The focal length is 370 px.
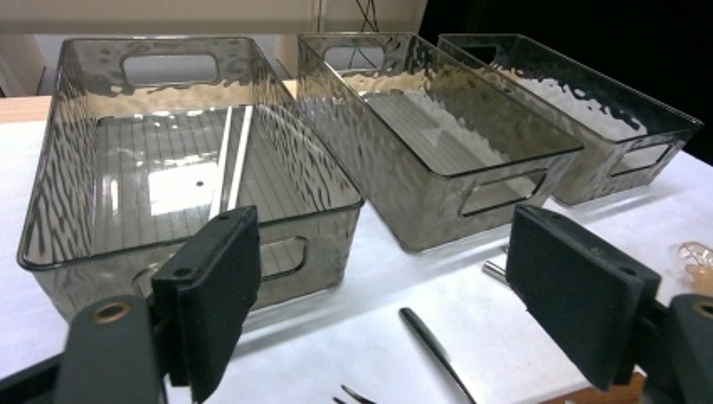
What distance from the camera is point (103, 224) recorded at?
10.01 inches

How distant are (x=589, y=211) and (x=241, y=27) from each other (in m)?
1.548

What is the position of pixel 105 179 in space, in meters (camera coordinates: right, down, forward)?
(-0.200, -0.019, 0.288)

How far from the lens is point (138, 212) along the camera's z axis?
267 mm

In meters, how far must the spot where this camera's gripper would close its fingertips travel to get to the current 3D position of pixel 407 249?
0.169

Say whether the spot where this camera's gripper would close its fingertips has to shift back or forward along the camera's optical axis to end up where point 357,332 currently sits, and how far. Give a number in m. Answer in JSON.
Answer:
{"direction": "forward", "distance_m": 0.111}

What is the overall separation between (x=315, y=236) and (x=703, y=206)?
445 millimetres

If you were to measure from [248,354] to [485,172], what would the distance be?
0.184 meters

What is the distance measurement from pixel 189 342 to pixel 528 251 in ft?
0.255

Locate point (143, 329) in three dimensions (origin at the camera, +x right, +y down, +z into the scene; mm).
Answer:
(-34, 20, 57)

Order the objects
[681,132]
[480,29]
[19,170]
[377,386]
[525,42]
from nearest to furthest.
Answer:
1. [377,386]
2. [19,170]
3. [681,132]
4. [525,42]
5. [480,29]

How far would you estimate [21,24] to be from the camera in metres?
1.236

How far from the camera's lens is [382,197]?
293mm

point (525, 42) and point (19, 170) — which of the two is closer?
point (19, 170)

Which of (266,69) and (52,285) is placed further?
(266,69)

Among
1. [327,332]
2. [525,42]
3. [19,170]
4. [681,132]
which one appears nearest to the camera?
[327,332]

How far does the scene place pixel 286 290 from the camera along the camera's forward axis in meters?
0.222

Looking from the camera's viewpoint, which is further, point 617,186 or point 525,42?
point 525,42

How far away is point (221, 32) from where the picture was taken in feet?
4.904

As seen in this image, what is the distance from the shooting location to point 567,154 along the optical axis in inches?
10.97

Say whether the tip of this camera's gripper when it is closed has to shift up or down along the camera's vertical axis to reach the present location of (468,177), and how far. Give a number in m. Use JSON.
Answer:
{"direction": "up", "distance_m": 0.024}

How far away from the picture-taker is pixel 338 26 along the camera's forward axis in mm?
1670

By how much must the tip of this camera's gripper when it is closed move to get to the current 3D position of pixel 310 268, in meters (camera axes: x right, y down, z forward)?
(-0.037, 0.032, 0.104)

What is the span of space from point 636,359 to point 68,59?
385mm

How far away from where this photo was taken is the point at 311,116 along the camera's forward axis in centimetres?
39.7

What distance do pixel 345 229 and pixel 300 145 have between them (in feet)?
0.332

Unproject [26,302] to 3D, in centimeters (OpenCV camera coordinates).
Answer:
(-19.0, 5.7, 20.8)
